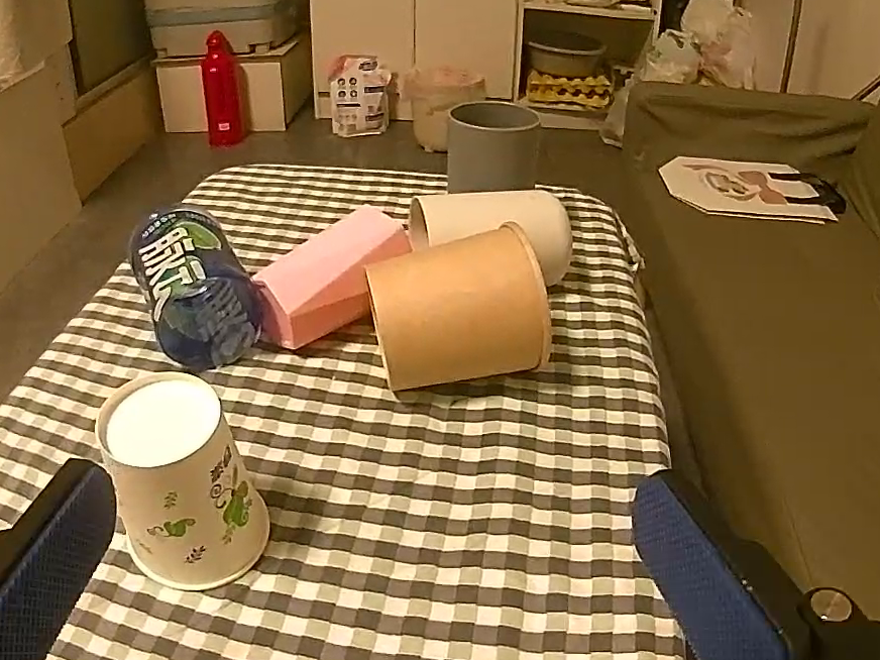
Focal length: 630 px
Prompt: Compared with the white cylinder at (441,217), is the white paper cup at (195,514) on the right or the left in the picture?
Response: Left

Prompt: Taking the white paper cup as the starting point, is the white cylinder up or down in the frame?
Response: Up

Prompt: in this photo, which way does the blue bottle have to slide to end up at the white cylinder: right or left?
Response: Right

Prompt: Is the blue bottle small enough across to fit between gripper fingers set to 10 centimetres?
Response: Yes

